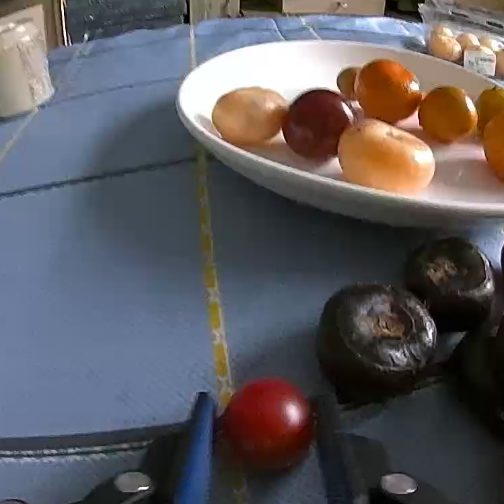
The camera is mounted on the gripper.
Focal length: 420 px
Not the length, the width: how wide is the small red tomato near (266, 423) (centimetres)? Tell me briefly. 2.5 cm wide.
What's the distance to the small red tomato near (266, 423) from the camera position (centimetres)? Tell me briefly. The small red tomato near (266, 423) sits about 10.9 cm away.
